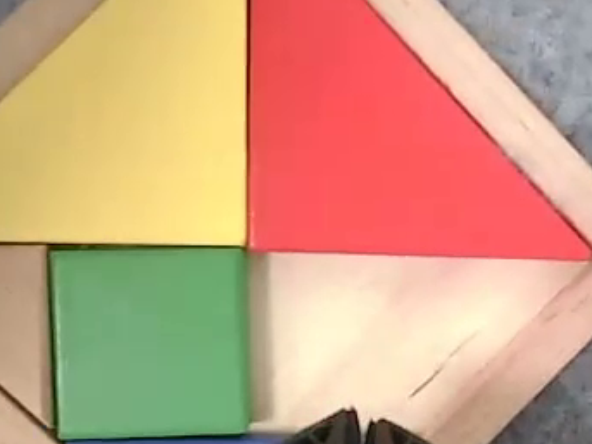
Operator: Tell me if the green square would slide into a 20 mm opening without touching the sides.
Robot: no
Operator: How far off is the green square from whoever took this picture in mm? Reply in plain English.
Robot: From the lens, the green square is about 153 mm away.
Operator: The yellow triangle @ (116, 145) is how far from the camera in mm? Reply in plain English.
Robot: The camera sees the yellow triangle @ (116, 145) at a depth of 149 mm.
Operator: How far is the green square @ (151, 322) to the yellow triangle @ (116, 145) in mm? Reply in plain English.
Robot: A string stretched from the green square @ (151, 322) to the yellow triangle @ (116, 145) would measure 34 mm.
Operator: The red triangle @ (368, 163) is how far from the camera in mm? Reply in plain English.
Robot: In camera coordinates, the red triangle @ (368, 163) has a depth of 155 mm.
